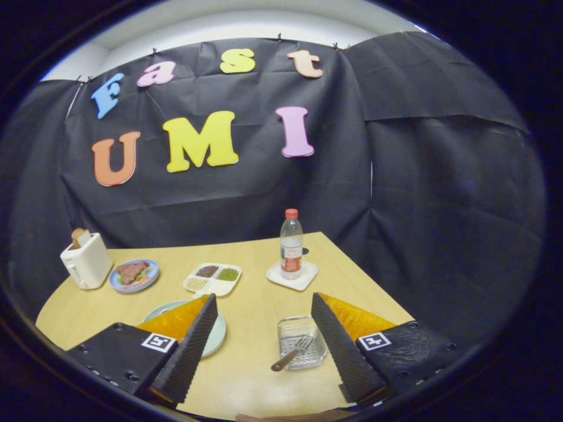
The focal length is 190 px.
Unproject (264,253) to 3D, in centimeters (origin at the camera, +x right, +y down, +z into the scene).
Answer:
(-6.4, 18.3, 69.3)

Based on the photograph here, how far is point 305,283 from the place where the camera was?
0.490 m

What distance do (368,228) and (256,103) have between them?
1.004 metres

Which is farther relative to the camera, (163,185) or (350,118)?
(350,118)

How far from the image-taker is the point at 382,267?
3.096 ft

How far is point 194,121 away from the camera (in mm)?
748

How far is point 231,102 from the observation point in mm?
776

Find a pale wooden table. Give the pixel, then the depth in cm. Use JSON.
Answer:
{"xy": [251, 275], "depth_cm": 55.0}

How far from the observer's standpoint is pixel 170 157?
2.495 ft

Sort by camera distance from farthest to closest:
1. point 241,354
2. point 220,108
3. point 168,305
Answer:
point 220,108, point 168,305, point 241,354

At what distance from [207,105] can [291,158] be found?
537 mm

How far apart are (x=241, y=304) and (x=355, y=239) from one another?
83.0cm

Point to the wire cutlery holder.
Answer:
(302, 343)

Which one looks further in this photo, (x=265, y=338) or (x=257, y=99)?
(x=257, y=99)

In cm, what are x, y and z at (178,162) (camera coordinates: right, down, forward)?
(-48.5, -27.0, 77.9)

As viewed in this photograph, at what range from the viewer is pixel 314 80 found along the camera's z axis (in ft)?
2.662

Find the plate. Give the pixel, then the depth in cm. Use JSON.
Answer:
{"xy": [216, 334], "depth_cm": 29.5}

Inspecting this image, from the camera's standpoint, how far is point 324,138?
91.7 centimetres

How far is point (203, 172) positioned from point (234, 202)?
0.229 meters

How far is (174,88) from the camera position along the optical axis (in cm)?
64.7
